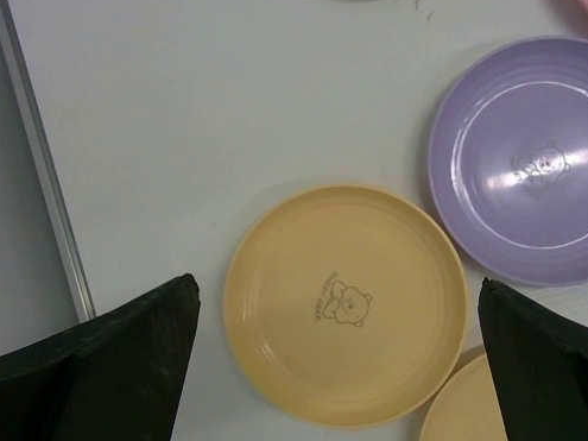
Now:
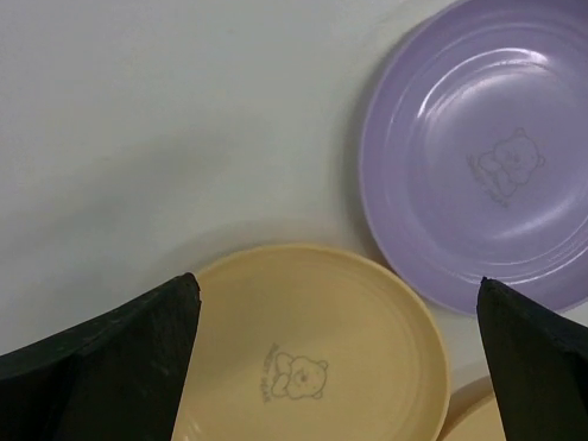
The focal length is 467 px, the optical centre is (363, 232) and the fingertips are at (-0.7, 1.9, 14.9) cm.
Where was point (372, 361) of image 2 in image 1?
[407, 302]
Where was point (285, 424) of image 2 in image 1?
[328, 343]
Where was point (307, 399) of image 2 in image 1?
[349, 325]
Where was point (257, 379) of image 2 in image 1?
[314, 299]
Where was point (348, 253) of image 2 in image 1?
[405, 201]
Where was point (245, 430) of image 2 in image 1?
[296, 341]
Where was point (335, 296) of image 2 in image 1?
[388, 240]
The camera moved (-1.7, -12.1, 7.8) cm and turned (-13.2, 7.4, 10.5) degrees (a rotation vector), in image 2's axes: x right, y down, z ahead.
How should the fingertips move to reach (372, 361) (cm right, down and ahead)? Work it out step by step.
Match in image 1: (407, 302)
Lens distortion: small
With the camera's turn undone = (407, 302) rotated by (13.2, -7.4, -10.5) degrees = (349, 191)
Parallax in y = 191 - 361 = -170 px
Pixels from centre = 191 - 232 = -41 px
Depth = (focal length * move down - pixels from centre * move ahead) / parallax = (467 * (-12.1) - (-41) * 7.8) / (-170) = (-5650.7 - (-319.8)) / (-170) = -5330.9 / (-170) = 31.4 cm
Right of the camera = (x - centre x) * depth / focal length = (372 - 363) * 31.4 / 467 = 0.6 cm
Down from the camera = (y - centre y) * depth / focal length = (361 - 232) * 31.4 / 467 = 8.7 cm
From the fingertips = (right, down, depth) - fingertips = (0.6, 8.7, 31.4) - (-0.7, 1.9, 14.9) = (1.3, 6.8, 16.5) cm
Between the fingers? no
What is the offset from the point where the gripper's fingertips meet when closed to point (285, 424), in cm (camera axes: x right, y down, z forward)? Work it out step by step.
Match in image 1: (328, 343)
Lens distortion: small
With the camera's turn undone = (328, 343) rotated by (13.2, -7.4, -10.5) degrees = (279, 245)
Parallax in y = 245 - 424 = -179 px
Pixels from centre = 245 - 232 = 13 px
Depth = (focal length * move down - pixels from centre * move ahead) / parallax = (467 * (-12.1) - 13 * 7.8) / (-179) = (-5650.7 - 101.4) / (-179) = -5752.1 / (-179) = 32.1 cm
Right of the camera = (x - centre x) * depth / focal length = (285 - 363) * 32.1 / 467 = -5.4 cm
Down from the camera = (y - centre y) * depth / focal length = (424 - 232) * 32.1 / 467 = 13.2 cm
From the fingertips = (right, down, depth) - fingertips = (-5.4, 13.2, 32.1) - (-0.7, 1.9, 14.9) = (-4.7, 11.3, 17.2) cm
Between the fingers? no
